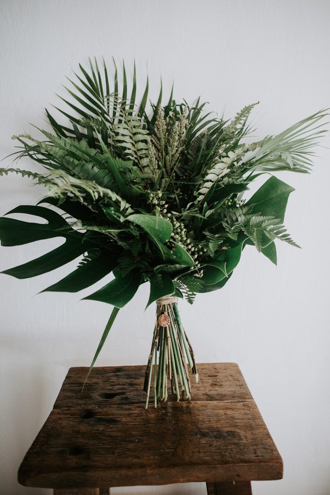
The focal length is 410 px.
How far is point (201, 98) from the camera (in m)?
0.857
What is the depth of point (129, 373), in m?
0.825
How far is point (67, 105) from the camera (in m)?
0.847
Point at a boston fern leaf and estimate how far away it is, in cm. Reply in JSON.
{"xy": [132, 138], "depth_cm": 62.1}
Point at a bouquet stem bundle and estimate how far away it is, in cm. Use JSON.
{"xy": [169, 354], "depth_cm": 70.1}
